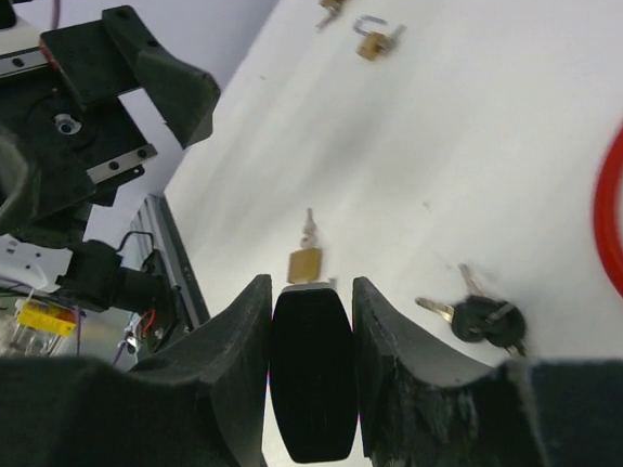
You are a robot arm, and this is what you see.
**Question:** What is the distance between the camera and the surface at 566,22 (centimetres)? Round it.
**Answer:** 31 centimetres.

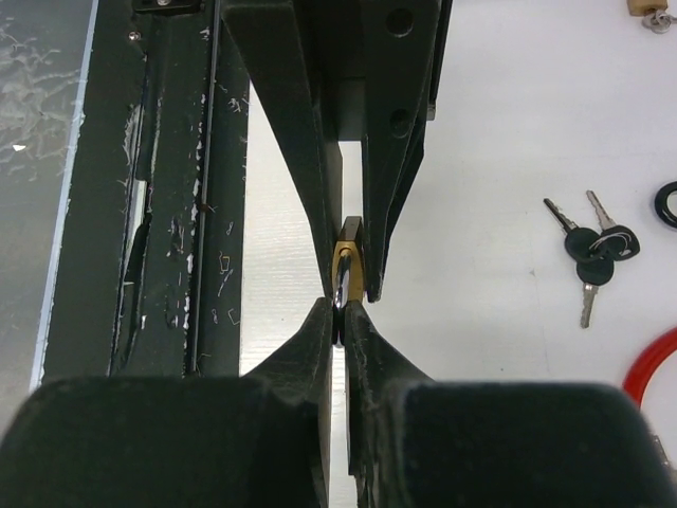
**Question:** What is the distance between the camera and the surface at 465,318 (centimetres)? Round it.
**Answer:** 32 centimetres.

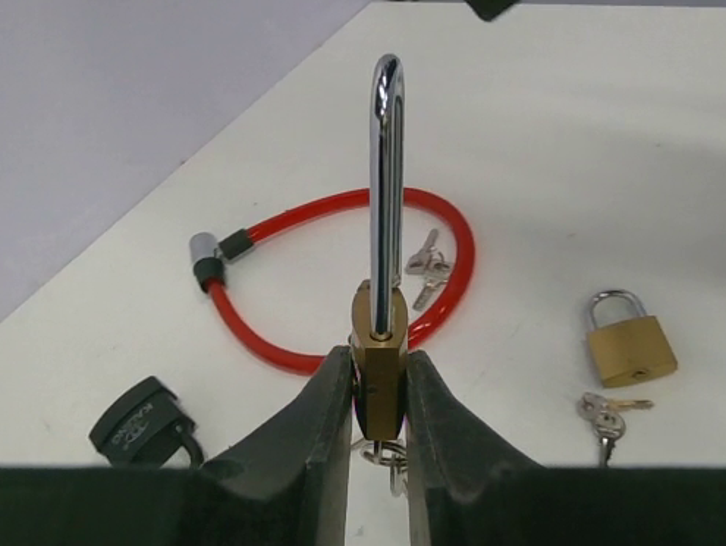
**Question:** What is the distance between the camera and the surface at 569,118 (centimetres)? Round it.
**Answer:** 43 centimetres.

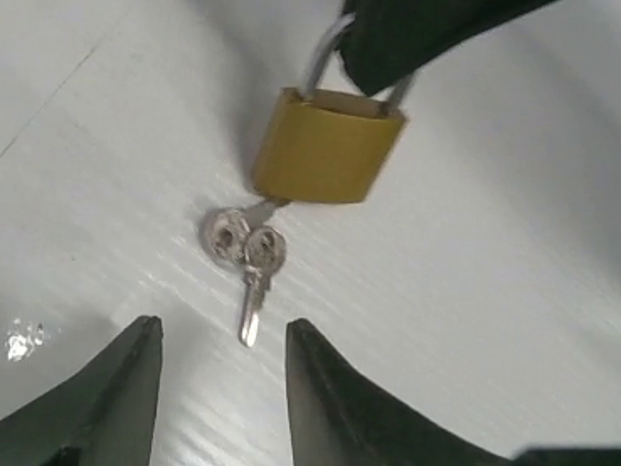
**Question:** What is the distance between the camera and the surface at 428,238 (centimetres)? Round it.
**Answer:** 22 centimetres.

